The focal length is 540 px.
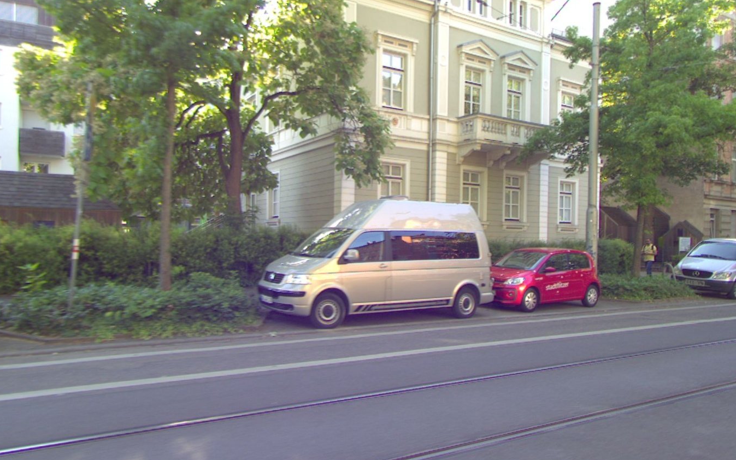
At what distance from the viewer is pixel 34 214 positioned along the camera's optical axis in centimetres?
1287

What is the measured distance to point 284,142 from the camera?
2127cm

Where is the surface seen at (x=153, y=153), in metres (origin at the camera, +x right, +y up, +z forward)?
(-3.80, 1.30, 9.33)

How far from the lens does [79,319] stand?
8.10 m

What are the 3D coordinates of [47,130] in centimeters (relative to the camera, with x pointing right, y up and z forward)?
(-1805, 537, 2943)

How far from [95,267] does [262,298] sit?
5199 millimetres

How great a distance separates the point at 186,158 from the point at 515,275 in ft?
39.8

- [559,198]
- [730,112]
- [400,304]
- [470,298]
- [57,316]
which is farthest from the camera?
[559,198]

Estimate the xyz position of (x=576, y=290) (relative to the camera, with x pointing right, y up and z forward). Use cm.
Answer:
(542, -154, 1432)

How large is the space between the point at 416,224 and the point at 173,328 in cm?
515

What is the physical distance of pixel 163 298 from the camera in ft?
28.5

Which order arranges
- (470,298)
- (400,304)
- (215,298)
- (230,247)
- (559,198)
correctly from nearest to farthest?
(215,298)
(400,304)
(470,298)
(230,247)
(559,198)

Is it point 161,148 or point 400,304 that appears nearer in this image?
point 161,148

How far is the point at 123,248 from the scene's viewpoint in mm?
12475

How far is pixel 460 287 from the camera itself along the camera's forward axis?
38.3ft

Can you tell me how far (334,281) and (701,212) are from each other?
28.0m

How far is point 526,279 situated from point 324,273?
5.72m

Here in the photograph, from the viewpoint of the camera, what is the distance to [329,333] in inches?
341

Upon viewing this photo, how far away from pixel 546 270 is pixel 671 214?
2225 centimetres

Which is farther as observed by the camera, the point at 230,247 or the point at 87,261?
the point at 230,247

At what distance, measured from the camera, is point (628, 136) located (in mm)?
15393

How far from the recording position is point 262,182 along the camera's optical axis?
19.6 metres

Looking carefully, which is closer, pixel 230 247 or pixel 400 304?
pixel 400 304
